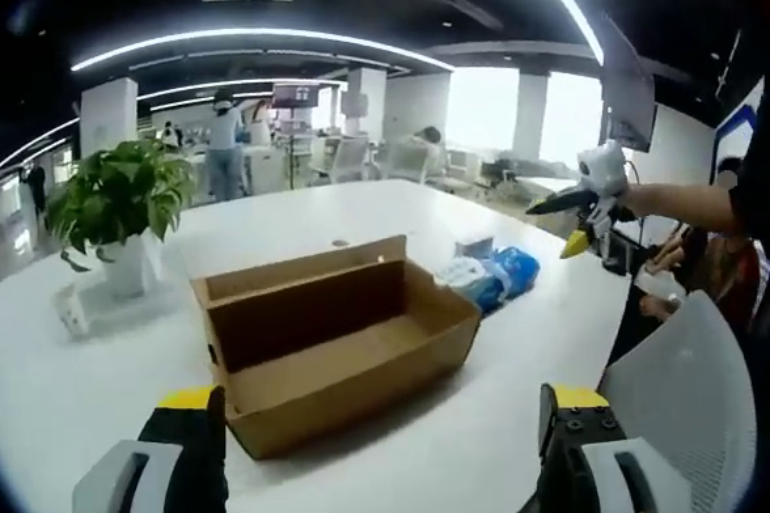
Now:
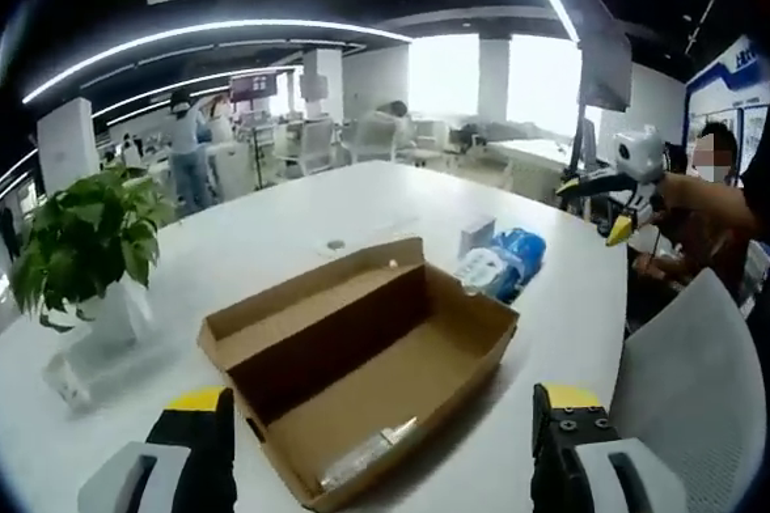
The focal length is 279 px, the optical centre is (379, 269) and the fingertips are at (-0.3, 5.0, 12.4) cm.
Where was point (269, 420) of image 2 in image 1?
[238, 368]
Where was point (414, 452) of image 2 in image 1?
[355, 418]
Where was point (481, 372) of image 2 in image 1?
[434, 359]
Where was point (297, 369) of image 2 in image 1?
[272, 326]
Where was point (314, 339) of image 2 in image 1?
[293, 304]
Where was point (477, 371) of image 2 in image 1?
[424, 346]
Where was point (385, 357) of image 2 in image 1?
[355, 336]
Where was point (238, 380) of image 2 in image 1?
[215, 319]
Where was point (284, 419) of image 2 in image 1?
[251, 369]
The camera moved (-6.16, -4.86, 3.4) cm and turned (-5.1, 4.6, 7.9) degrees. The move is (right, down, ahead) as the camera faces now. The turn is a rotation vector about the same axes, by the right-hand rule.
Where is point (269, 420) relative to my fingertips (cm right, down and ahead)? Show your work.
In image 1: (238, 368)
Lens distortion: too large to triangulate
Depth ≈ 26.7 cm
Right of the camera ≈ -12.6 cm
Down from the camera ≈ 17.4 cm
From the fingertips = (right, down, depth) - fingertips = (-12.6, 17.4, 26.7) - (-0.3, 5.0, 12.4) = (-12.3, 12.4, 14.3) cm
Is that point where the fingertips would close? no
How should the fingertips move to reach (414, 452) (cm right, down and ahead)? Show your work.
In image 1: (355, 418)
Lens distortion: too large to triangulate
Depth ≈ 24.1 cm
Right of the camera ≈ 3.7 cm
Down from the camera ≈ 18.9 cm
From the fingertips = (right, down, depth) - fingertips = (3.7, 18.9, 24.1) - (-0.3, 5.0, 12.4) = (4.0, 13.9, 11.7) cm
Is that point where the fingertips would close? no
